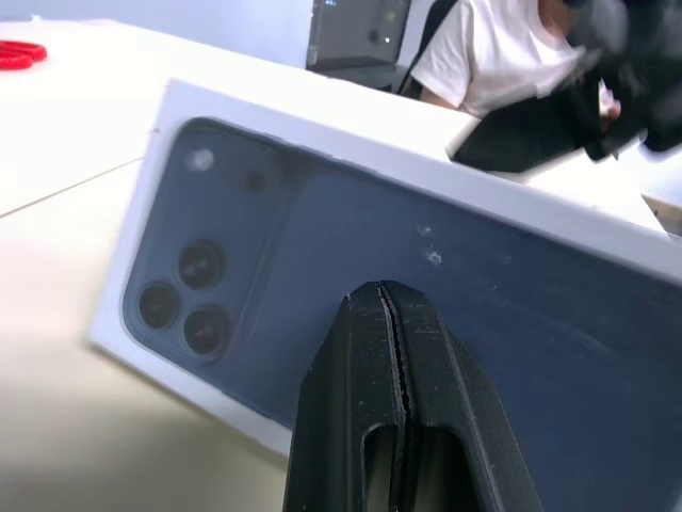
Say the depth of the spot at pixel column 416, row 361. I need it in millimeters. 65
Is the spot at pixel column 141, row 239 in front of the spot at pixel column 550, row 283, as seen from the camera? no
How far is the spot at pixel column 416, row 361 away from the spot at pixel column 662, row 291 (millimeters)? 64
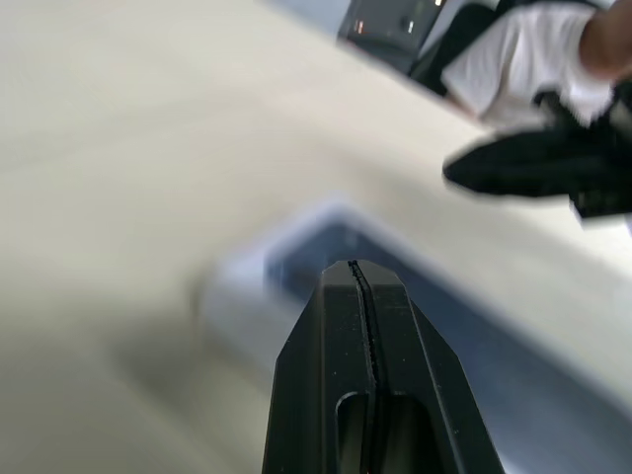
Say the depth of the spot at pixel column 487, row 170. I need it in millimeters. 184
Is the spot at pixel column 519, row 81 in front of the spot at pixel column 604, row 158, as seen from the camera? no
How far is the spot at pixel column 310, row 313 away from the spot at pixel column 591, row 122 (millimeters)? 176
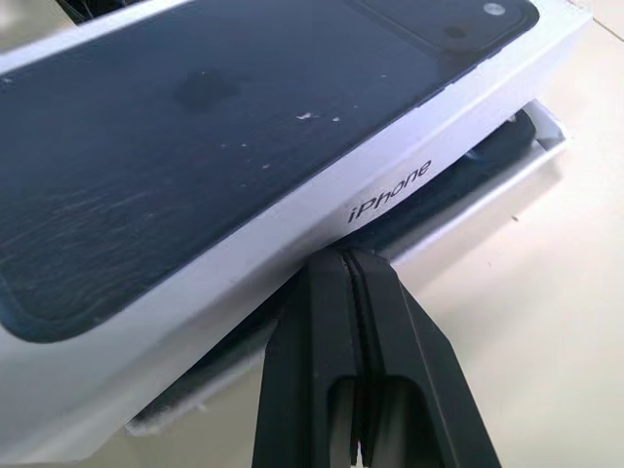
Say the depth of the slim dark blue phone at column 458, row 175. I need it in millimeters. 124
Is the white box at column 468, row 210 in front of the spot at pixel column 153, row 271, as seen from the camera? no
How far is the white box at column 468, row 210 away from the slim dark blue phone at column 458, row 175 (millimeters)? 12
